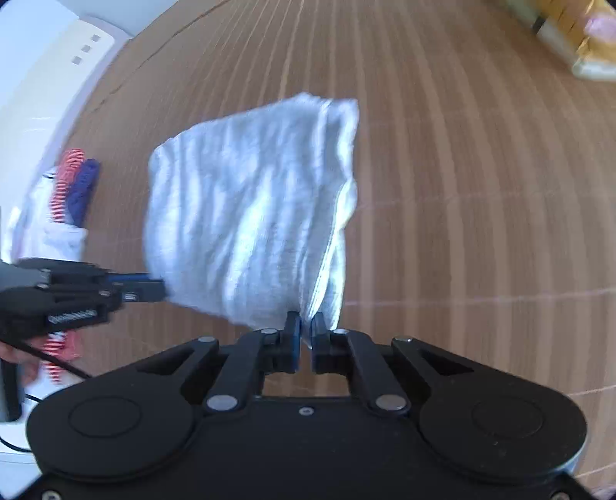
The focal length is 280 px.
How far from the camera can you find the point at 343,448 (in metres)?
0.045

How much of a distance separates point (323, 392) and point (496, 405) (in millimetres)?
164

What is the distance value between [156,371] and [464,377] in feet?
0.278

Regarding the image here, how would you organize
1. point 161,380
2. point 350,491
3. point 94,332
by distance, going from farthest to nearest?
point 94,332 > point 161,380 > point 350,491

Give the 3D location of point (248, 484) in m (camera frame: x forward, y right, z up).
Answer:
(0.036, -0.010, -0.039)

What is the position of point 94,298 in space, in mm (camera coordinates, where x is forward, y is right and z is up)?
(156, -146, -30)

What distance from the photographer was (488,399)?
0.053m

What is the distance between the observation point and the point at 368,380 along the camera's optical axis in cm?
6.7

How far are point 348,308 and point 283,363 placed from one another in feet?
0.379

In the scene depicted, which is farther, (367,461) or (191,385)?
(191,385)

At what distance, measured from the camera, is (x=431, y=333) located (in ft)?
0.567

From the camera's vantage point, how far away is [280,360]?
3.64 inches

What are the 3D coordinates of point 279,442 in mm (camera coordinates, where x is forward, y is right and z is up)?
(47, -5, -37)

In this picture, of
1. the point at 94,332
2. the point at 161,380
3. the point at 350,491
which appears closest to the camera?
the point at 350,491

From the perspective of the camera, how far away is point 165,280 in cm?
23.4

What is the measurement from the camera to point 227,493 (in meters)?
0.033

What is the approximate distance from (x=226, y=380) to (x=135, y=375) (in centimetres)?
2.5

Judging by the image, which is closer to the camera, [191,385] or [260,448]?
[260,448]

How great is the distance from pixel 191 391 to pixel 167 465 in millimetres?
28

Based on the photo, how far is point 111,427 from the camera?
41mm

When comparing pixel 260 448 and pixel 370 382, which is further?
pixel 370 382

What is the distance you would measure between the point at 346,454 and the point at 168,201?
24.6 centimetres

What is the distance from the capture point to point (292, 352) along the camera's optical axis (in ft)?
0.305
